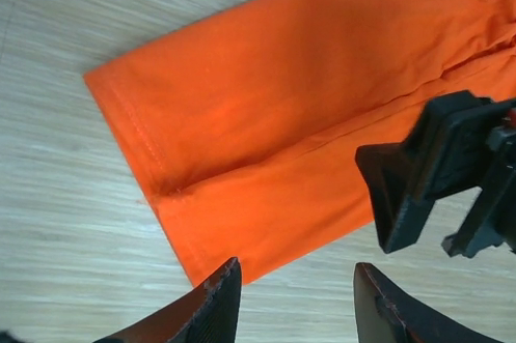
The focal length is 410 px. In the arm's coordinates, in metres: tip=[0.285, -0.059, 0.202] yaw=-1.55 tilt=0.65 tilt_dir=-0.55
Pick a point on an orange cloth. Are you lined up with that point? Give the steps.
Orange cloth: at (240, 115)
Going straight down, the gripper lands at: (208, 166)
Offset right in the picture ≈ 0.027 m
Offset up in the picture ≈ 0.037 m
Picture right, in the arm's axes = (cos(yaw), sin(yaw)) = (cos(-1.55), sin(-1.55)) = (0.021, -1.000)
Picture up, in the arm's axes = (-sin(yaw), cos(yaw)) = (1.000, 0.021)
Move = offset right × picture right + offset up × picture up = 0.027 × (0.021, -1.000) + 0.037 × (1.000, 0.021) = (0.038, -0.026) m
Target = tip + move = (0.285, -0.059) + (0.038, -0.026) = (0.323, -0.085) m
Distance to move = √(0.038² + (-0.026)²) = 0.046 m
Lined up (within 0.02 m)? 0.046 ≥ 0.02, so no
